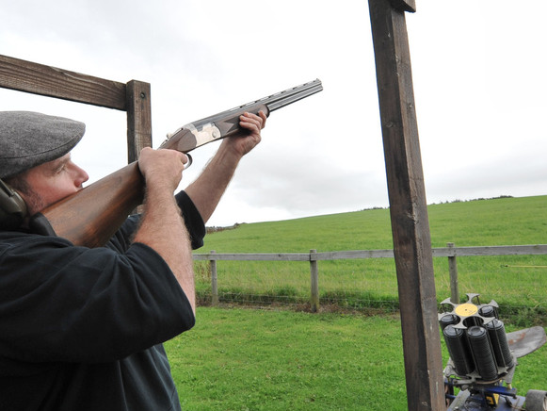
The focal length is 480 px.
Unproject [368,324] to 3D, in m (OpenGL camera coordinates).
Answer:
(1.63, -2.08, -8.89)

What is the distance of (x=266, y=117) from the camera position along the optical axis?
2.82 metres

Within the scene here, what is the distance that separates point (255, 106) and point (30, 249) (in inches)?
67.8

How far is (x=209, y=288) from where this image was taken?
497 inches

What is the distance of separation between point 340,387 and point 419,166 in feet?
13.6

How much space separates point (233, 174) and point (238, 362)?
5196mm

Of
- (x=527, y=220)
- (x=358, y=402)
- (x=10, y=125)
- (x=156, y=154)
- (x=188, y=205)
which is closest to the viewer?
(x=10, y=125)

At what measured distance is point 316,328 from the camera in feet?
29.1

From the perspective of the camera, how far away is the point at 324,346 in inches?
303

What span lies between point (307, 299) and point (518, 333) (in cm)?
561

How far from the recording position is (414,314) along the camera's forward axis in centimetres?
251

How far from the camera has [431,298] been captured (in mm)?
2586

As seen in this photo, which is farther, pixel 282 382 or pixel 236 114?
pixel 282 382

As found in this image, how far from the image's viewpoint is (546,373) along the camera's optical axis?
616 centimetres

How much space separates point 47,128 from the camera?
5.14 feet

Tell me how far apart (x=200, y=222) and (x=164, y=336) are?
1.18 m

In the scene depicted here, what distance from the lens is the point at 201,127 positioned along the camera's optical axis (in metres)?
2.43

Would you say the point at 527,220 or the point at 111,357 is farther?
the point at 527,220

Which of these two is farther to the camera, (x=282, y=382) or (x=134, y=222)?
(x=282, y=382)

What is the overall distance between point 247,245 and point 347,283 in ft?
49.3

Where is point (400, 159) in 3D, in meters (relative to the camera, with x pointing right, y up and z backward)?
(0.63, 0.24, -2.50)

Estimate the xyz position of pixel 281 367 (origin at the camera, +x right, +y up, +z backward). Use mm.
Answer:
(83, -2213, -6836)

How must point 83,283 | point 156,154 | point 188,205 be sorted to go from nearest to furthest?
1. point 83,283
2. point 156,154
3. point 188,205
